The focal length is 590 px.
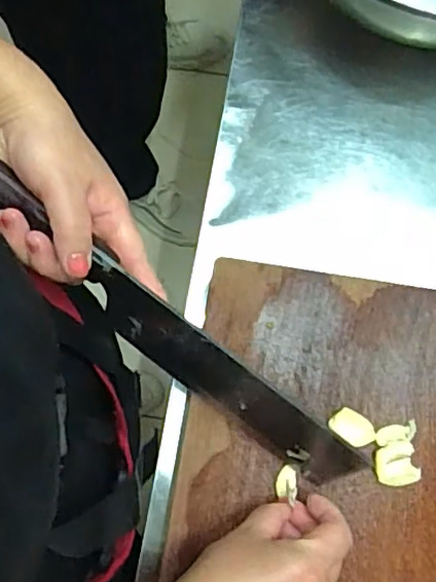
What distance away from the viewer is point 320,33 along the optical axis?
550 mm

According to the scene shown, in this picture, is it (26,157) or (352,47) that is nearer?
(26,157)

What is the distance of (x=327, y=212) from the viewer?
51.0 cm

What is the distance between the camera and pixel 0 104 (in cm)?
35.9

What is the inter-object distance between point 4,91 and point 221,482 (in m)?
0.307

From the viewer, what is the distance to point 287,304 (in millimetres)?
474

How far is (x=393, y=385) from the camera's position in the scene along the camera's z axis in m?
0.460

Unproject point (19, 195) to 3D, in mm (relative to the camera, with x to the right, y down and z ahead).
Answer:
(-121, -58, 365)

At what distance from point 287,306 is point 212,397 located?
0.106 metres

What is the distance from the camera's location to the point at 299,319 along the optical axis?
0.472 m

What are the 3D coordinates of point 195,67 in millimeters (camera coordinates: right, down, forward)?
(-50, -512, 1370)

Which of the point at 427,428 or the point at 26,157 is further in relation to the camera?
the point at 427,428

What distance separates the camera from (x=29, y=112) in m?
0.356

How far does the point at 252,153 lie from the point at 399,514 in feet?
1.058

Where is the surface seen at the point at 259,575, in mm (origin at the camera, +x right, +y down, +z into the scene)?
(25, 172, 358)

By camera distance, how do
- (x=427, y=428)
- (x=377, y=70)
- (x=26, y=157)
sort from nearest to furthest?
(x=26, y=157)
(x=427, y=428)
(x=377, y=70)

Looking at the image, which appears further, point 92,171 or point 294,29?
point 294,29

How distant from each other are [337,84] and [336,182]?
0.094 metres

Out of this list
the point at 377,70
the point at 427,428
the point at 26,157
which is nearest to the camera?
the point at 26,157

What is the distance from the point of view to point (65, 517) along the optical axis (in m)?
0.339

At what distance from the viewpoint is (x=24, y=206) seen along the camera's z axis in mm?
364

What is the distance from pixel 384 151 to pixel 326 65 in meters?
0.097

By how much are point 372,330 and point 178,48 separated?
1.064 metres
